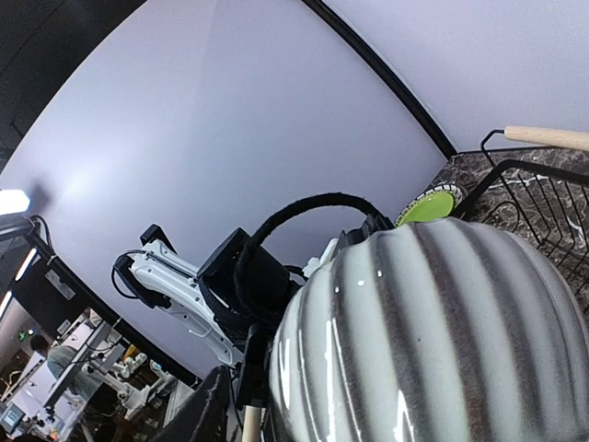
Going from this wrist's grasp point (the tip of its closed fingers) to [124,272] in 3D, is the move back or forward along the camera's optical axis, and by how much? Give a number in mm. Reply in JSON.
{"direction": "forward", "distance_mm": 315}

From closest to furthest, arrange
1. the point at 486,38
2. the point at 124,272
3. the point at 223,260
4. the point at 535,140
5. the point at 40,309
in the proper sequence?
the point at 223,260
the point at 535,140
the point at 124,272
the point at 486,38
the point at 40,309

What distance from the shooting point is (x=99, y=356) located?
0.819 m

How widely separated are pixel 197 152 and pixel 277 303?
59.5 cm

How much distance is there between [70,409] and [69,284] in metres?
3.311

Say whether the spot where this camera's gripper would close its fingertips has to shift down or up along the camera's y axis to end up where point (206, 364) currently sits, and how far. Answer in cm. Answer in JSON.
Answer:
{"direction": "down", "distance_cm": 35.1}

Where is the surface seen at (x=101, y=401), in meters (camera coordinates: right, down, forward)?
(-1.900, 1.852, 2.504)

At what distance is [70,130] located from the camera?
675mm

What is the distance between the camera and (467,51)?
51.4cm

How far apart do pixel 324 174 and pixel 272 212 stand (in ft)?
0.544

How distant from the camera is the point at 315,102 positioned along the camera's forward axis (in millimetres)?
784

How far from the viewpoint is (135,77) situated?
69.3 centimetres

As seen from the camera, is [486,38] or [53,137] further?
[53,137]

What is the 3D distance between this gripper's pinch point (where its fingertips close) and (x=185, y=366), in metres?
0.849

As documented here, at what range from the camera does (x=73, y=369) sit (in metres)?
0.754

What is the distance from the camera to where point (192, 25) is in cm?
70.1

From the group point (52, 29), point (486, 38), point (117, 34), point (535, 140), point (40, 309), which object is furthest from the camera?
point (52, 29)

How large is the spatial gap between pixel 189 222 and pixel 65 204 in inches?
13.85

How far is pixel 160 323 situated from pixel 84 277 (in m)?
0.247

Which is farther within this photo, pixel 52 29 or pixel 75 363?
pixel 52 29

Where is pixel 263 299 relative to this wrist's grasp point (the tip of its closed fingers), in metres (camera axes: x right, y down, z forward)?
(-0.018, 0.009, 0.147)

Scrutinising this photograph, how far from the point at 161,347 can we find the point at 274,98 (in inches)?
29.09

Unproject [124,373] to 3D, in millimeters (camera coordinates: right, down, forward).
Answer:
(-712, 667, 1159)

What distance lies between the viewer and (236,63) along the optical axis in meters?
0.736

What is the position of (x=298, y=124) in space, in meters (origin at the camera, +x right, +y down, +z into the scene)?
(0.032, -0.249, 0.784)

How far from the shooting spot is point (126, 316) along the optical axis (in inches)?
29.90

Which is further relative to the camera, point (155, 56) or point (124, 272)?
point (155, 56)
